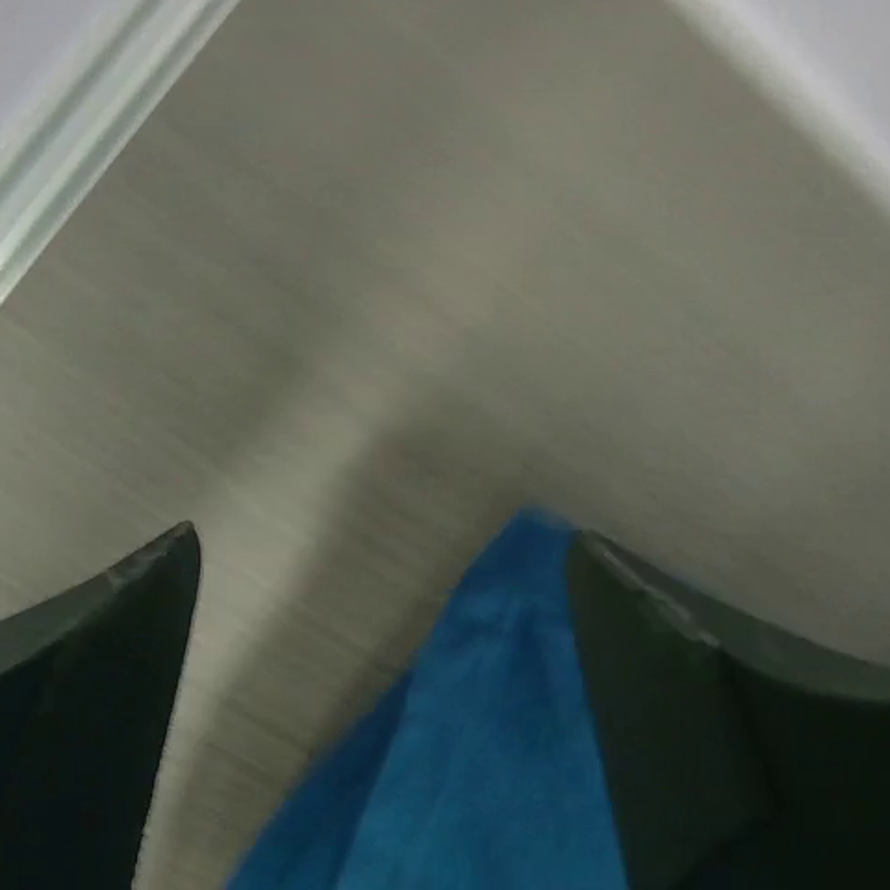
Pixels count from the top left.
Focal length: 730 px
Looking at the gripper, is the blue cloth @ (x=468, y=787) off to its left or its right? Right.
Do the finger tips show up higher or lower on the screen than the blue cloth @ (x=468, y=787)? Higher.
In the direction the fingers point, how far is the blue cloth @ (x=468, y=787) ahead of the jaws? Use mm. 46 millimeters.
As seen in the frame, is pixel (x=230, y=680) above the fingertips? No.
